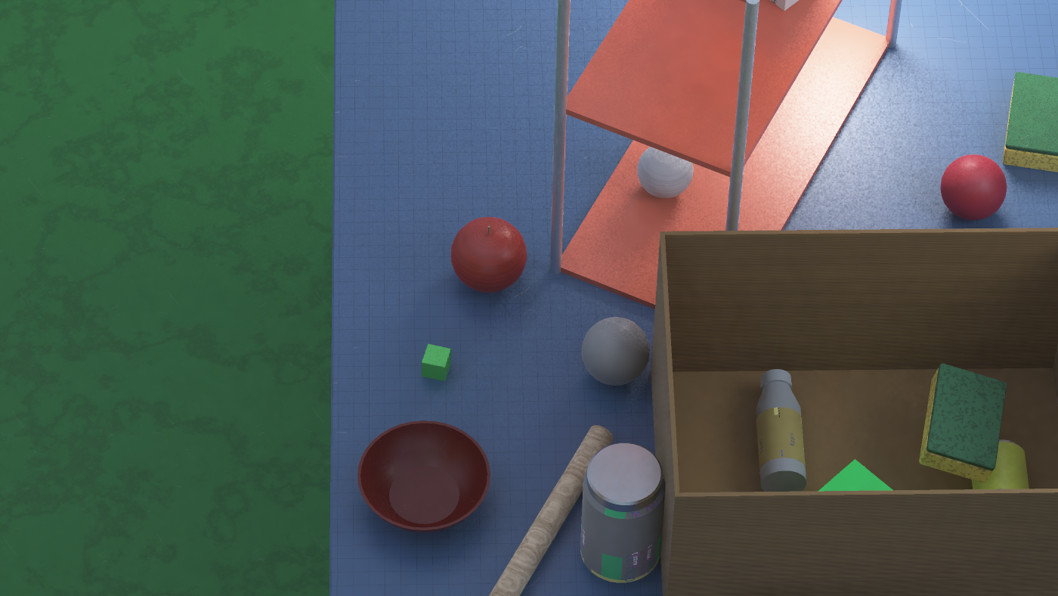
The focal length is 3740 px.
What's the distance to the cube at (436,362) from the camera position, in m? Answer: 3.65 m
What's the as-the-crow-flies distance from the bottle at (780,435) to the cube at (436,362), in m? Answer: 0.35 m
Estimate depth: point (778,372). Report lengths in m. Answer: 3.63 m
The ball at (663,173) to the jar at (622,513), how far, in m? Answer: 0.46 m
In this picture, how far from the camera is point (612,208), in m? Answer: 3.79 m
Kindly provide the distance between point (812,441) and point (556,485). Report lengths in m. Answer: 0.26 m
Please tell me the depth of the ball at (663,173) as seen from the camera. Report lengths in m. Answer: 3.76 m
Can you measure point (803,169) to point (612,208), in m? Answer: 0.20 m
